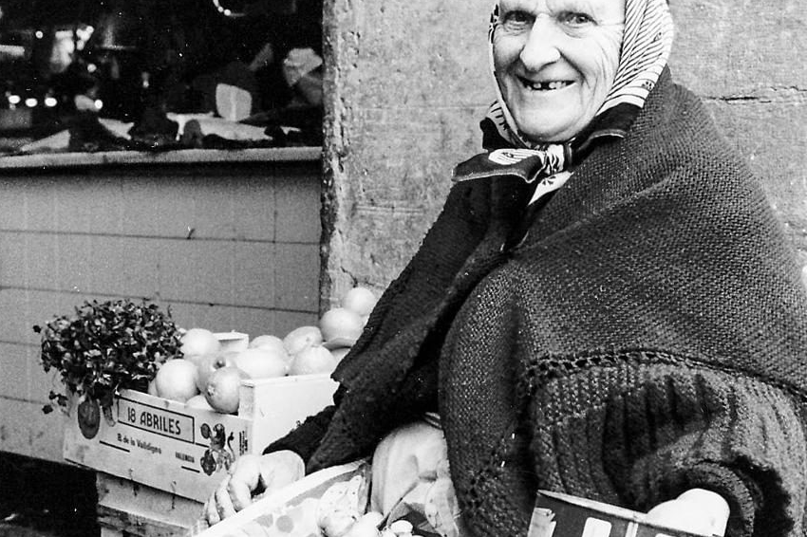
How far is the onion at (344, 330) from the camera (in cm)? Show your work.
Opposite edges: (318, 326), (363, 326)
Real size ≈ 12.0 cm
Size in pixels = 363 - 318 = 45 px
Focal length ≈ 1460 px
Depth = focal length * real size / size in pixels = 1460 * 12.0 / 45 = 389.3 cm
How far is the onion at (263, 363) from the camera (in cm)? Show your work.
Opposite edges: (233, 363), (287, 363)
Real size ≈ 14.1 cm
Size in pixels = 287 - 233 = 54 px
Depth = focal length * real size / size in pixels = 1460 * 14.1 / 54 = 381.2 cm
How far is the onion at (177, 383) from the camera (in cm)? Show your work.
Opposite edges: (151, 384), (198, 384)
Real size ≈ 12.7 cm
Size in pixels = 198 - 151 = 47 px
Depth = focal length * real size / size in pixels = 1460 * 12.7 / 47 = 394.5 cm
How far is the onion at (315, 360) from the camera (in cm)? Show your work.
Opposite edges: (289, 364), (336, 362)
Real size ≈ 12.4 cm
Size in pixels = sqrt((336 - 289)^2 + (364 - 362)^2) = 47 px
Depth = focal length * real size / size in pixels = 1460 * 12.4 / 47 = 385.2 cm
